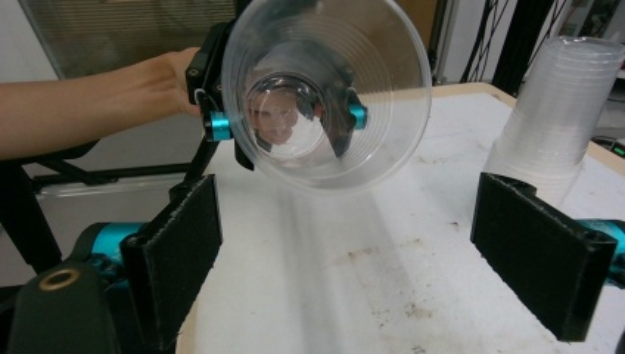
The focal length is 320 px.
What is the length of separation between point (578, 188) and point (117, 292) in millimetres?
469

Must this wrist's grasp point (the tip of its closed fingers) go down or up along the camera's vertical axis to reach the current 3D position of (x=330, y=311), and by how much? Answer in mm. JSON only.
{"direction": "down", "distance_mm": 104}

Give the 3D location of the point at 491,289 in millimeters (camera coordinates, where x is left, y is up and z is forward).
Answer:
(-153, -97, 272)

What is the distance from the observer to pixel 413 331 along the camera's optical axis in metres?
0.246

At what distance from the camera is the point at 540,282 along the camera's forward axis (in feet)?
0.236

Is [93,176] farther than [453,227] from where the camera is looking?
Yes

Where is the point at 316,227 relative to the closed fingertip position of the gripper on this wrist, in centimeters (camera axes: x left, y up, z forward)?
(0.5, -4.7, 22.4)

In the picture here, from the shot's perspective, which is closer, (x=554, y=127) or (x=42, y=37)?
(x=554, y=127)

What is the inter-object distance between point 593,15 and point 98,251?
3.317 m

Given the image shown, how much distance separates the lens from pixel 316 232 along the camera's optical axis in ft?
1.086

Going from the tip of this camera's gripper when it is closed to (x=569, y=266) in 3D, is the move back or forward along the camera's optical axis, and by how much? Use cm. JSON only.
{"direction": "back", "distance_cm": 4.8}

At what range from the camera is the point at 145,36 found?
79.63 inches

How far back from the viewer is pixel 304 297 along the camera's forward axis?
0.272 meters

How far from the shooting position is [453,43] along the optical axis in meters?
2.005

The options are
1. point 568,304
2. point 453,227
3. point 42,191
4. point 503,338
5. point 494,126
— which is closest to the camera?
point 568,304

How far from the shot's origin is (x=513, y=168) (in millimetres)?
270

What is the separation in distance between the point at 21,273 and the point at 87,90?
4.052 ft

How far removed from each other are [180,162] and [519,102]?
173.5cm

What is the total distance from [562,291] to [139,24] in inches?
95.67

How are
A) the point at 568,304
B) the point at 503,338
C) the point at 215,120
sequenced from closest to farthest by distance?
1. the point at 568,304
2. the point at 215,120
3. the point at 503,338

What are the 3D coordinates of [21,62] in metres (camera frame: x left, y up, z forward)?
(1.932, 0.756, 2.119)

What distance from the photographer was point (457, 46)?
6.624ft

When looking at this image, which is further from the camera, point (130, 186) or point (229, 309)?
point (130, 186)

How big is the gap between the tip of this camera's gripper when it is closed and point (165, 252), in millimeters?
61

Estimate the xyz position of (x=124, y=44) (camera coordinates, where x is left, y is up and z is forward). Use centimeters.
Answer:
(121.1, 84.9, 205.3)

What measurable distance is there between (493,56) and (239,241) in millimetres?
1597

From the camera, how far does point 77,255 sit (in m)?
0.070
